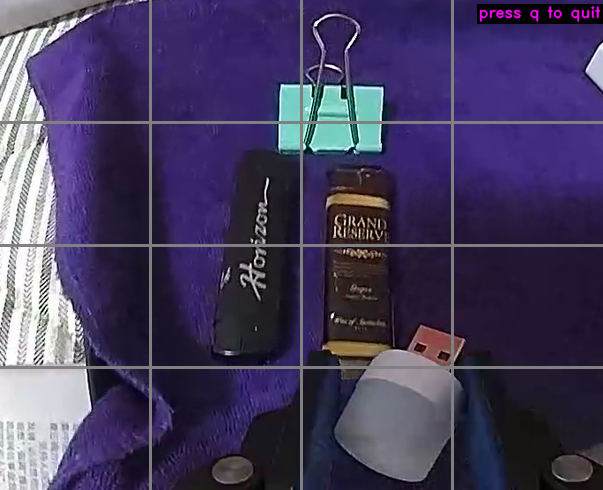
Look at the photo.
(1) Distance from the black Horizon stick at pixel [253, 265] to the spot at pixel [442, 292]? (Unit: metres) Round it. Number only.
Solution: 0.07
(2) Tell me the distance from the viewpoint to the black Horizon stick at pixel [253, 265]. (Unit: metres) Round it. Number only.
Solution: 0.17
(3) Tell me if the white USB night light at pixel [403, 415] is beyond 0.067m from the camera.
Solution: yep
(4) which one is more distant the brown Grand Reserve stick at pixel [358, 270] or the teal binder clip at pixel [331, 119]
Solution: teal binder clip
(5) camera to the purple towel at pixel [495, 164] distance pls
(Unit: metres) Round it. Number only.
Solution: 0.21
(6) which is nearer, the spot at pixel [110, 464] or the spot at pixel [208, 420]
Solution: spot at pixel [110, 464]
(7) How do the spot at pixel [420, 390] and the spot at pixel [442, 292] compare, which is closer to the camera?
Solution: spot at pixel [420, 390]
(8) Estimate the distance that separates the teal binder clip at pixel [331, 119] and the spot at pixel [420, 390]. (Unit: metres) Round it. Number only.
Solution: 0.13
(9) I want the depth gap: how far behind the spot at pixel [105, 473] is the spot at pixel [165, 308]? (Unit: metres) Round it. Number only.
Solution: 0.05
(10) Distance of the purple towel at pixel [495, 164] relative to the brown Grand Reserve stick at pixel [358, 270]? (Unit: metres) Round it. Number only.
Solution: 0.08
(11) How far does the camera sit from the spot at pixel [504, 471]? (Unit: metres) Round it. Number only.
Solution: 0.07
